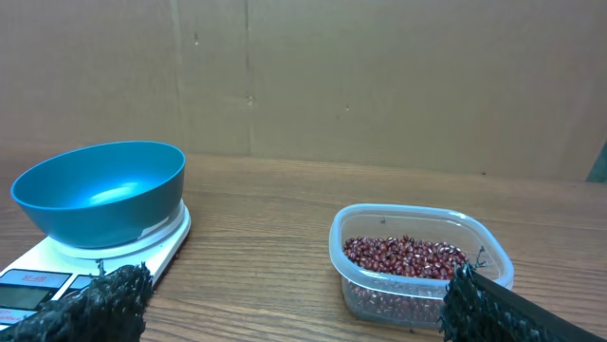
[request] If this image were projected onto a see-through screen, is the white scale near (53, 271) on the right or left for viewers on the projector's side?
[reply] Left.
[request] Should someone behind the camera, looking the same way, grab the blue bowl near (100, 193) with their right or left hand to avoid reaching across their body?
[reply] Left.
